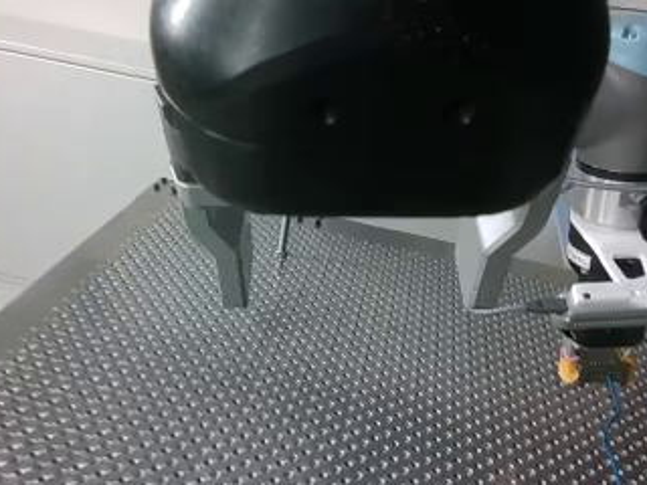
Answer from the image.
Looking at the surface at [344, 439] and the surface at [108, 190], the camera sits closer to the surface at [344, 439].
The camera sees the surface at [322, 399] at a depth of 62.7 cm.
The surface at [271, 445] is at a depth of 56.1 cm.
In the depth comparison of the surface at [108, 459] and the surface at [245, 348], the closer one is the surface at [108, 459].
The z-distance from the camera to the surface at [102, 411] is 56.3 cm.
